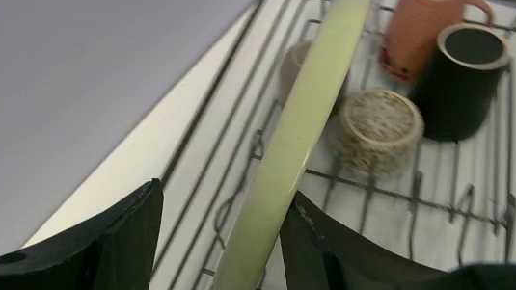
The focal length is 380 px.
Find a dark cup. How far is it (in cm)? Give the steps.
Position in the image: (452, 92)
Edges: (431, 138), (486, 28)
Apparent span = √((486 - 431)² + (138 - 28)²) = 123 px
Actual span ≈ 9.6 cm
Depth = focal length · actual span / apparent span = 380 · 9.6 / 123 = 29.7 cm
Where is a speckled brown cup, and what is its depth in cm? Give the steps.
Position in the image: (375, 134)
Edges: (356, 173), (396, 93)
Apparent span = √((396 - 356)² + (173 - 93)²) = 89 px
Actual span ≈ 7.5 cm
Depth = focal length · actual span / apparent span = 380 · 7.5 / 89 = 32.0 cm
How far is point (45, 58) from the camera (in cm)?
27.4
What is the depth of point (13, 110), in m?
0.269
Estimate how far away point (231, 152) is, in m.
0.367
